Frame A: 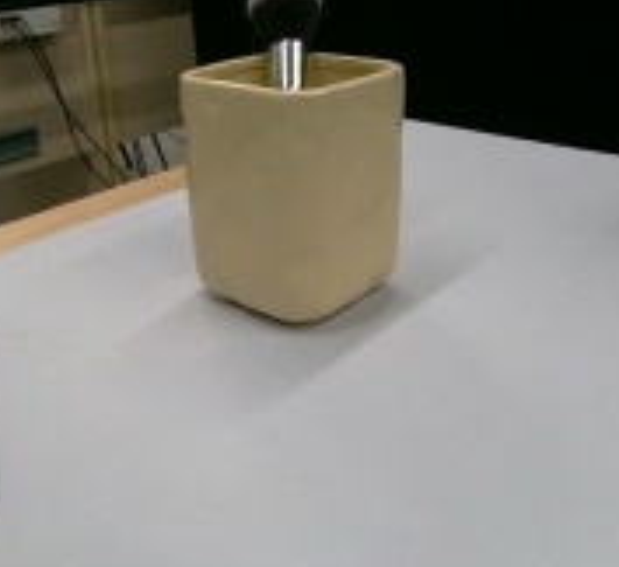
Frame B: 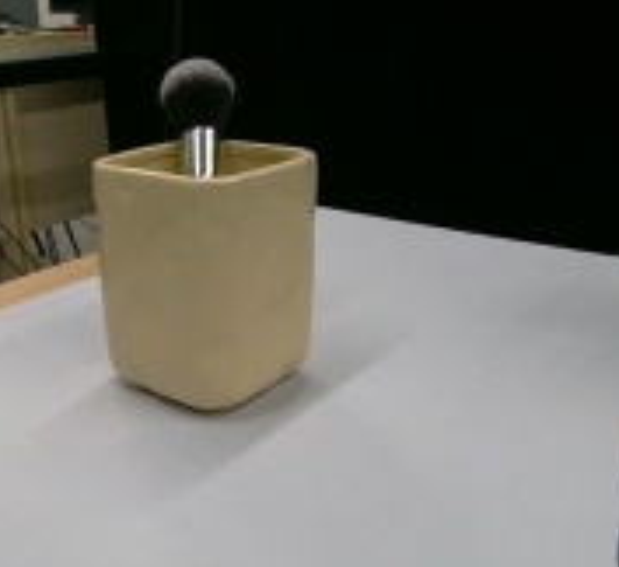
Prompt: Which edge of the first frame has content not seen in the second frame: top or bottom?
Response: bottom

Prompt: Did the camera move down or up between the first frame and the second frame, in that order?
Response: up

